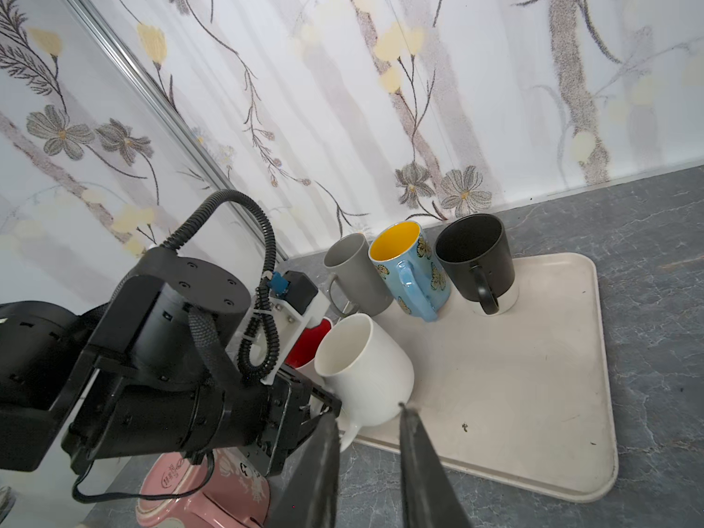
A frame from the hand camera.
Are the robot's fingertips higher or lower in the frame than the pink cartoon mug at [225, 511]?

higher

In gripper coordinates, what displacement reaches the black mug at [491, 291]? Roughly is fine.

5 in right, 4 in down, 9 in forward

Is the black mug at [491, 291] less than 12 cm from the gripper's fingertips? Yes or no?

no

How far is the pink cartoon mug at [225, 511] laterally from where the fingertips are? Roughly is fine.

6 in left

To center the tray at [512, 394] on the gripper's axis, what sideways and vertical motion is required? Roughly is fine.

6 in right, 7 in down

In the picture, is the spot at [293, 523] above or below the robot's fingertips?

below

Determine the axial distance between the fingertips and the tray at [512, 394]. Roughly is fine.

7 in

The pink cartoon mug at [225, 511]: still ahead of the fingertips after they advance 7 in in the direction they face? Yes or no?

no

